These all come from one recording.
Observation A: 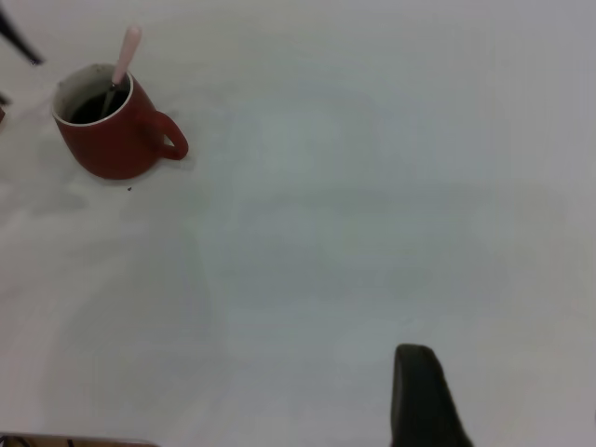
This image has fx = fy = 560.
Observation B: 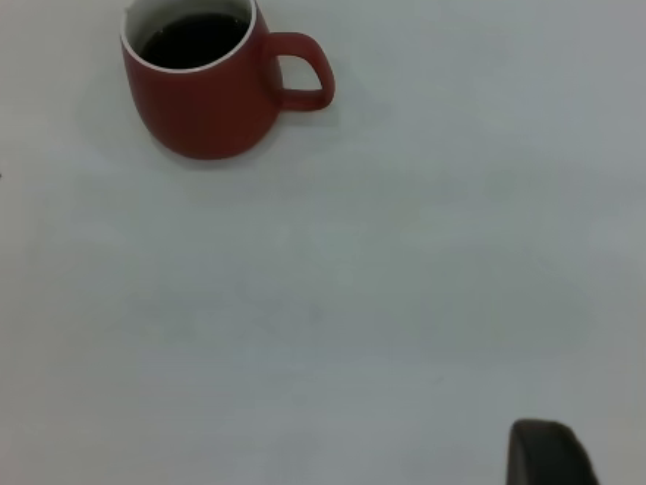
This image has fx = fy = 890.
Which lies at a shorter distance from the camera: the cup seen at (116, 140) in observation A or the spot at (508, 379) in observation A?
The spot at (508, 379) in observation A.
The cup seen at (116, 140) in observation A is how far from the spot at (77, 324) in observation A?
17.5 cm.
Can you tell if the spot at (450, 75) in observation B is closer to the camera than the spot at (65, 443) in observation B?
No.
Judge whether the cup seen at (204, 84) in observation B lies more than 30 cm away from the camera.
Yes.
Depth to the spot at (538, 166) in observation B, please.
55.9 cm.
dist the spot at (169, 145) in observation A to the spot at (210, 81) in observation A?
10.9 cm.
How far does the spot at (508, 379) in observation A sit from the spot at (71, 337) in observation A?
37.4 cm.
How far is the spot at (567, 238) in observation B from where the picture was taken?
53.4 cm.
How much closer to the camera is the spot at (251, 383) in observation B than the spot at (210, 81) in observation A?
15.3 cm.
